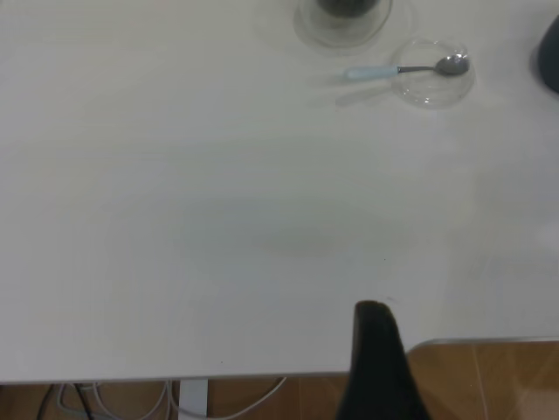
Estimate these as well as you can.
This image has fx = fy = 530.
Distance of the spot at pixel (348, 137) relative to the spot at pixel (523, 256) (inches)? Leave out the unit.
=> 7.9
How far is the spot at pixel (348, 137) from where the picture was taken (inches)? Leave out the unit.
=> 21.5
Less than 10 in from the camera: is that where the spot at pixel (272, 291) is? Yes or no?
=> no
Along the viewing direction, how far away is the spot at pixel (479, 226) (inches)? Leave out the unit.
=> 19.9
What's the depth to the spot at pixel (523, 256) (inches)? Leave out the unit.
=> 19.4
Tell me the distance from the camera to the spot at pixel (62, 376). Give it in inches. Leave out the unit.
=> 17.6
How far is the spot at pixel (301, 329) from me, looking through this camera (inches)? Leave out the unit.
=> 18.3
From this vantage point, how far off is the spot at pixel (147, 276) (inches)? Leave out the unit.
=> 19.0
